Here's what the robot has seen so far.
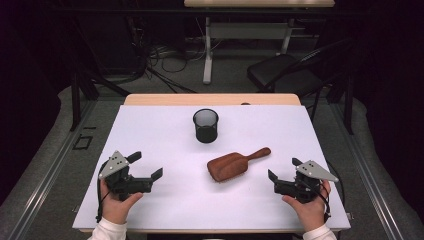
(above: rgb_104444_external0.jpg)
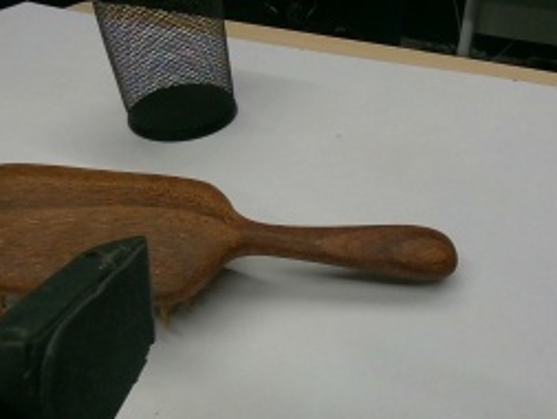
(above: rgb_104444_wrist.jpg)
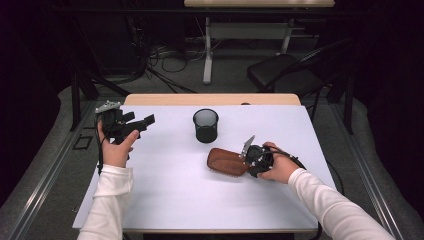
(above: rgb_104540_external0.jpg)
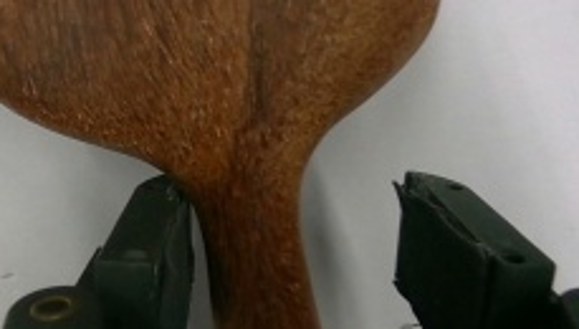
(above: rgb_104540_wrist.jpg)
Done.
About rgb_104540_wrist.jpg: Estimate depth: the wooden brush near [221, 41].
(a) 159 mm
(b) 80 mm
(b) 80 mm
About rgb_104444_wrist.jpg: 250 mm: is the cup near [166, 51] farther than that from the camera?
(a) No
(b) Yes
(b) Yes
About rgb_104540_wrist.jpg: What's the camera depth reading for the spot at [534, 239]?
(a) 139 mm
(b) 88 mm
(a) 139 mm
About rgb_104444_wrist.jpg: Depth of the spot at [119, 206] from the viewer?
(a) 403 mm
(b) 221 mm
(b) 221 mm
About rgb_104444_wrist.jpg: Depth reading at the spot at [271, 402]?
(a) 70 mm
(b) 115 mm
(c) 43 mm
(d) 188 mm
(d) 188 mm
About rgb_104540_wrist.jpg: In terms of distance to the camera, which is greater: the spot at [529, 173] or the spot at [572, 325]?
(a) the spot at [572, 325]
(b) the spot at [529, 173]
(b) the spot at [529, 173]
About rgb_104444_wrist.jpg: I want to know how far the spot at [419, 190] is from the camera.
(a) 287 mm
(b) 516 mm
(a) 287 mm
